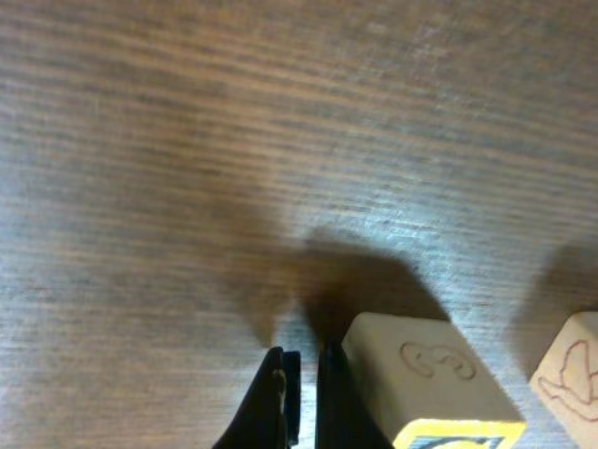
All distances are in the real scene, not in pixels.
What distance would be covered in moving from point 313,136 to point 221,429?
0.278 feet

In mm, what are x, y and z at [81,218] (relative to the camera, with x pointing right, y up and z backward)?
(-41, 1, -74)

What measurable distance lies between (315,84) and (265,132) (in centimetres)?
1.2

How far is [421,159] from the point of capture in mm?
82

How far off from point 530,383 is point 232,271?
0.341 feet

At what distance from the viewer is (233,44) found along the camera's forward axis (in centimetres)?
6.6

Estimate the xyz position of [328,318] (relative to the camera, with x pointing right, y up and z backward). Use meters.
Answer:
(0.007, -0.023, -0.098)

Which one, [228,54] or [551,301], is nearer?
[228,54]

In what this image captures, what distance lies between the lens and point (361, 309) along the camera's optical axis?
0.10m

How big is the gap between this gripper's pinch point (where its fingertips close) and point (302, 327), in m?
0.01

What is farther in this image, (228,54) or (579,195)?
(579,195)

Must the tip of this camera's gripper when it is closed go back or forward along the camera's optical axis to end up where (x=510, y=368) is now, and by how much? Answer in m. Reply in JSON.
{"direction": "forward", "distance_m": 0.027}

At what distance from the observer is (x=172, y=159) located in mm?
72

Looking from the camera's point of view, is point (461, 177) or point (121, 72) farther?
point (461, 177)

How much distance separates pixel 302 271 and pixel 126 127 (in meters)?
0.05

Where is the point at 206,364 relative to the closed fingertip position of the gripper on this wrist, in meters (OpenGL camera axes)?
(-0.020, 0.000, -0.003)

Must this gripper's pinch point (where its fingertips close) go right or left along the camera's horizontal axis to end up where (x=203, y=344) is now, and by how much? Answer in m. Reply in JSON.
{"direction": "left", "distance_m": 0.020}

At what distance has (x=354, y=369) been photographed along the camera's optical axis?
0.09 m

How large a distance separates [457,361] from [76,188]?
0.09m

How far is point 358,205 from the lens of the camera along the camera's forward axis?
0.277 ft

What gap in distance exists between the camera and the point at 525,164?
3.44 inches

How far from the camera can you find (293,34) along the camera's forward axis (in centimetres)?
6.6

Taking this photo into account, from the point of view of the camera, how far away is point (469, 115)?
8.0 centimetres

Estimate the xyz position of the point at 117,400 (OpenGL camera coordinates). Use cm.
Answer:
(-4.5, -4.4, -9.8)

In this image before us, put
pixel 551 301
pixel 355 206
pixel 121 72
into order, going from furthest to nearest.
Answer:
1. pixel 551 301
2. pixel 355 206
3. pixel 121 72

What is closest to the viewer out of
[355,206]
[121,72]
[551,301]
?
[121,72]

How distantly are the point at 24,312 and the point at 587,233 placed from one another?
131 mm
